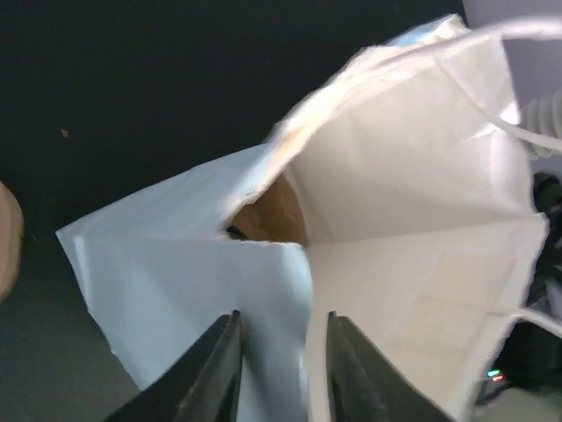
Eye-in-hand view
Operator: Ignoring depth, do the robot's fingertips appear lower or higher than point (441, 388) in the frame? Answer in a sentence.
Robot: In the frame, the robot's fingertips appear higher than point (441, 388).
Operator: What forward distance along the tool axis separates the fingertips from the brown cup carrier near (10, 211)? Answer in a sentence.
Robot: The approach-axis offset between the TCP and the brown cup carrier near (10, 211) is 14.0 cm.
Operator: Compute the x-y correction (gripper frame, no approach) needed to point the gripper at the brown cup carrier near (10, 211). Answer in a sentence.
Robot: Aligning the claw with the brown cup carrier near (10, 211) in the gripper's frame takes 19.2 cm to the left and 3.0 cm down.
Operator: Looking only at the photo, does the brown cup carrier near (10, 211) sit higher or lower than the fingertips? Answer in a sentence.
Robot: In the photo, the brown cup carrier near (10, 211) appears higher than the fingertips.
